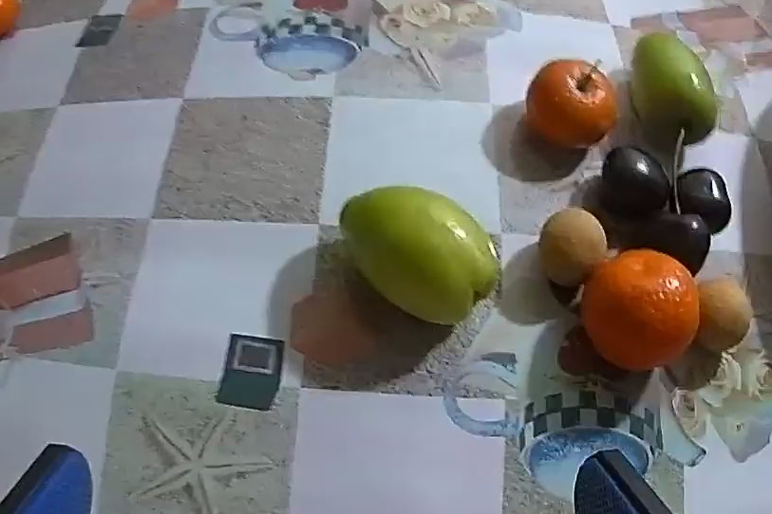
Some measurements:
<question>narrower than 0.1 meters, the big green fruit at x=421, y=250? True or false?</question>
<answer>True</answer>
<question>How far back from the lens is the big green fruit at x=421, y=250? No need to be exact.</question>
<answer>About 0.17 meters</answer>
